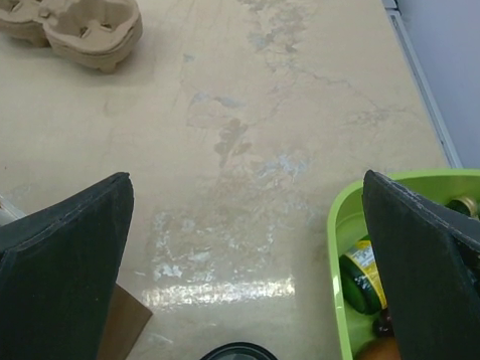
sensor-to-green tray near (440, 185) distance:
17.4 inches
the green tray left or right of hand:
right
